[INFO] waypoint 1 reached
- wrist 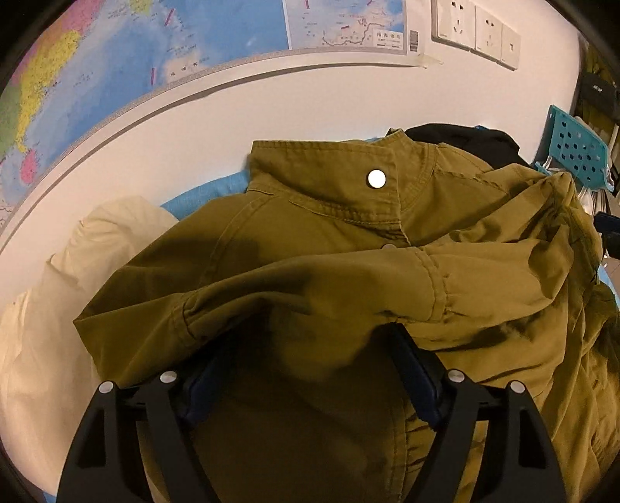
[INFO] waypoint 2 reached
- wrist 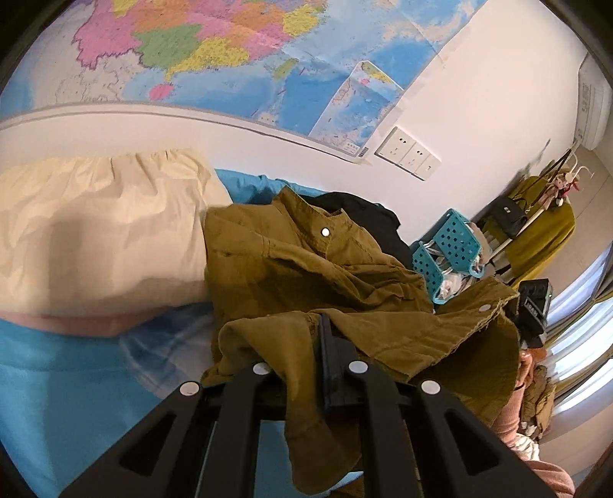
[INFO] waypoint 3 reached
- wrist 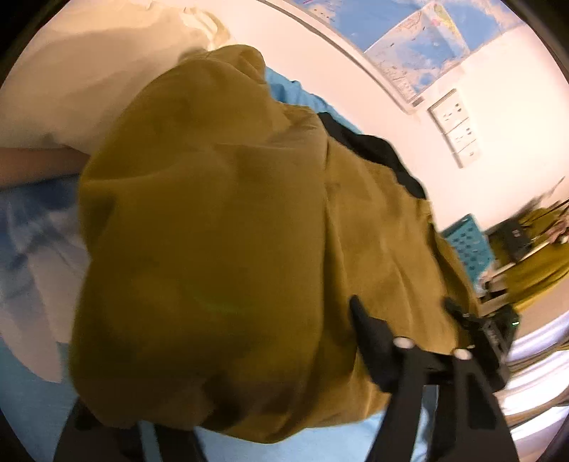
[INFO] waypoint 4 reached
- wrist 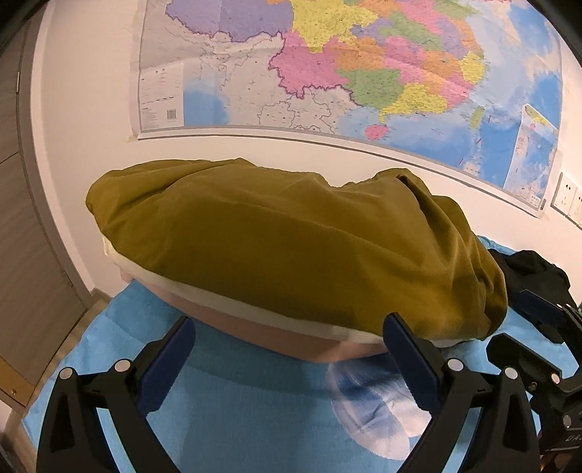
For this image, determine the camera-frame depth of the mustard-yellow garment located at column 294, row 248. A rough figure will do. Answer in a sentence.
The distance between the camera and the mustard-yellow garment located at column 294, row 248 comes out to 163 millimeters.
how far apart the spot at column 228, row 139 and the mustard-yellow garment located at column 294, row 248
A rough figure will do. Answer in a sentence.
The 3D distance between the spot at column 228, row 139 and the mustard-yellow garment located at column 294, row 248 comes to 315 millimeters.
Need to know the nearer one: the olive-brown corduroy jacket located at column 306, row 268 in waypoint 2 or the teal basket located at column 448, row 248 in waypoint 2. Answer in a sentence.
Of the olive-brown corduroy jacket located at column 306, row 268 in waypoint 2 and the teal basket located at column 448, row 248 in waypoint 2, nearest the camera position is the olive-brown corduroy jacket.
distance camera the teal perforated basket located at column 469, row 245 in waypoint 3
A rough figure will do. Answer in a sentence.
The teal perforated basket located at column 469, row 245 in waypoint 3 sits 617 millimeters from the camera.
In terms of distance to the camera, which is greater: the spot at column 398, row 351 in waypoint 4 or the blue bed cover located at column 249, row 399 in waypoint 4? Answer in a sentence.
In terms of distance to the camera, between the spot at column 398, row 351 in waypoint 4 and the blue bed cover located at column 249, row 399 in waypoint 4 the larger belongs to the blue bed cover located at column 249, row 399 in waypoint 4.
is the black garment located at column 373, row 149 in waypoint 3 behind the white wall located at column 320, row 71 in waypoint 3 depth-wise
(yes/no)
Yes
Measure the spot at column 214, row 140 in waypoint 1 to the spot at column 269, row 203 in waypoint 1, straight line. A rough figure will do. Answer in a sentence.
Measured in 3D, the distance from the spot at column 214, row 140 in waypoint 1 to the spot at column 269, row 203 in waypoint 1 is 110 millimeters.
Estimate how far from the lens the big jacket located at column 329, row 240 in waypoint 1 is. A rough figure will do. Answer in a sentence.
Relative to the camera, the big jacket located at column 329, row 240 in waypoint 1 sits at a depth of 152 millimeters.
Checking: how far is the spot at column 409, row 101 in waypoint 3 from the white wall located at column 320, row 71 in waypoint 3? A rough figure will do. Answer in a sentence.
Measured in 3D, the distance from the spot at column 409, row 101 in waypoint 3 to the white wall located at column 320, row 71 in waypoint 3 is 181 millimeters.
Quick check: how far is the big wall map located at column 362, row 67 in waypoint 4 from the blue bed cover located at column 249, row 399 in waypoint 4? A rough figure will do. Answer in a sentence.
In the real scene, the big wall map located at column 362, row 67 in waypoint 4 and the blue bed cover located at column 249, row 399 in waypoint 4 are separated by 440 millimeters, point to point.
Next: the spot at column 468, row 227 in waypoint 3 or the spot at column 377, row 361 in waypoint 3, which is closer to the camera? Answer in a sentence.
Weighing the spot at column 468, row 227 in waypoint 3 against the spot at column 377, row 361 in waypoint 3 for camera distance, the nearer is the spot at column 377, row 361 in waypoint 3.
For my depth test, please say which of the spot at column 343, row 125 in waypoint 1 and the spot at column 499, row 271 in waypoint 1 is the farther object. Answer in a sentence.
Of the spot at column 343, row 125 in waypoint 1 and the spot at column 499, row 271 in waypoint 1, the one with the larger depth is the spot at column 343, row 125 in waypoint 1.
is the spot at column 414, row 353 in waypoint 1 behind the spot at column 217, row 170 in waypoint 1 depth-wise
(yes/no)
No
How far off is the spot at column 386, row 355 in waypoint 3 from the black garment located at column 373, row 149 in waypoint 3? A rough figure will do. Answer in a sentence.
A straight line from the black garment located at column 373, row 149 in waypoint 3 to the spot at column 386, row 355 in waypoint 3 would be 381 millimeters long.
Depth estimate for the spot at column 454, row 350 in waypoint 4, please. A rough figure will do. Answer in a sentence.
The spot at column 454, row 350 in waypoint 4 appears at a camera distance of 190 millimeters.
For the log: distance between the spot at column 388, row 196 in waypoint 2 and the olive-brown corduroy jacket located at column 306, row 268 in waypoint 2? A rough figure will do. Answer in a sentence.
A string stretched from the spot at column 388, row 196 in waypoint 2 to the olive-brown corduroy jacket located at column 306, row 268 in waypoint 2 would measure 473 millimeters.
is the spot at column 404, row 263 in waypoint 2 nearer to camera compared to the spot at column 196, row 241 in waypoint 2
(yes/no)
No
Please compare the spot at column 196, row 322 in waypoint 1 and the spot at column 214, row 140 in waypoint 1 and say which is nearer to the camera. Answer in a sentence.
Between the spot at column 196, row 322 in waypoint 1 and the spot at column 214, row 140 in waypoint 1, the one closer to the camera is the spot at column 196, row 322 in waypoint 1.
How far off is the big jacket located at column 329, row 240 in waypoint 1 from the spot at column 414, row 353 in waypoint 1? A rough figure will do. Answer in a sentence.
The 3D distance between the spot at column 414, row 353 in waypoint 1 and the big jacket located at column 329, row 240 in waypoint 1 comes to 89 millimeters.
